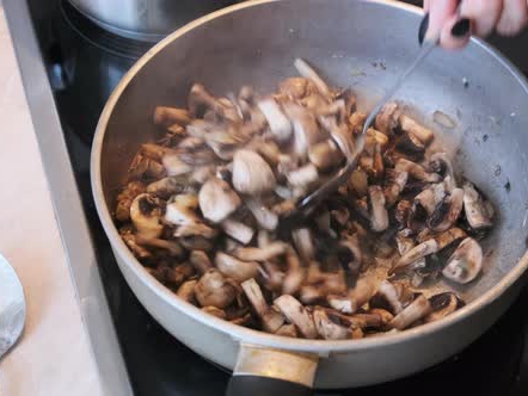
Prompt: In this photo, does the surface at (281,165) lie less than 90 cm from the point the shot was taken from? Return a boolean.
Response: true

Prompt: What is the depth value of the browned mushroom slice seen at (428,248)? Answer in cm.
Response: 60.3

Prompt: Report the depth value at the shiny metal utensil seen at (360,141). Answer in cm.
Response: 63.8

